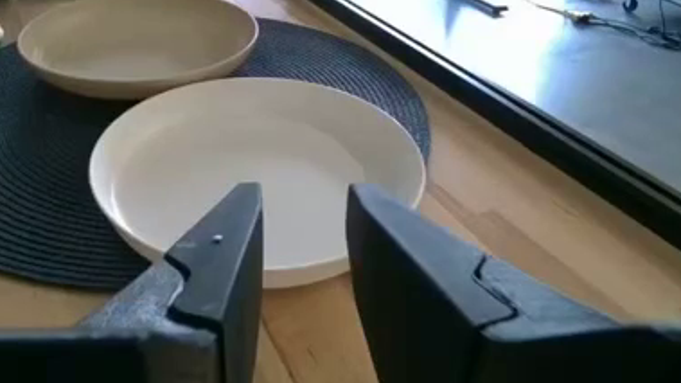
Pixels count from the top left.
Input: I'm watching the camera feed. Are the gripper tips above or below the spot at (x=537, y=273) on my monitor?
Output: above
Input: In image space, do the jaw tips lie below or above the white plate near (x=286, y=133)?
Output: below
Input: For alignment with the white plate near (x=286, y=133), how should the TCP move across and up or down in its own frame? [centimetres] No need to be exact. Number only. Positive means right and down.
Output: [1, 11]
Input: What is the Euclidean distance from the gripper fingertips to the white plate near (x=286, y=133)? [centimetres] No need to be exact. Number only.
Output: 30
